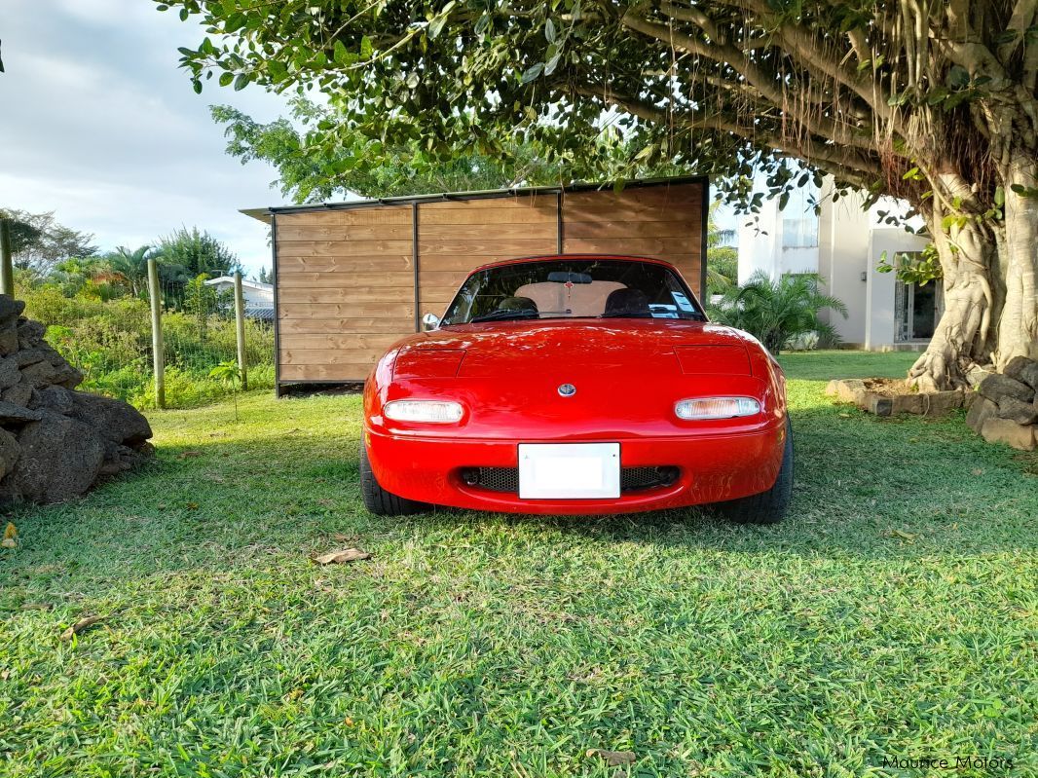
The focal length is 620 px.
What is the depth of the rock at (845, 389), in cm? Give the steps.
Endpoints: (824, 391), (866, 391)
True span ≈ 40.9 cm
Apparent span = 866 - 824 = 42 px
Depth = focal length · true span / apparent span = 620 · 40.9 / 42 = 603.8 cm
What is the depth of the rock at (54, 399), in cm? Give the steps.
Endpoints: (33, 398), (75, 407)
True span ≈ 22.5 cm
Apparent span = √((75 - 33)² + (407 - 398)²) = 43 px
Depth = focal length · true span / apparent span = 620 · 22.5 / 43 = 324.4 cm
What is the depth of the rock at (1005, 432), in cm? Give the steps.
Endpoints: (981, 427), (1037, 440)
True span ≈ 37.5 cm
Apparent span = √((1037 - 981)² + (440 - 427)²) = 57 px
Depth = focal length · true span / apparent span = 620 · 37.5 / 57 = 407.9 cm
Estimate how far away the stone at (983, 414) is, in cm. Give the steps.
Endpoints: (990, 400), (968, 427)
True span ≈ 25.0 cm
Apparent span = √((990 - 968)² + (427 - 400)²) = 35 px
Depth = focal length · true span / apparent span = 620 · 25.0 / 35 = 442.9 cm
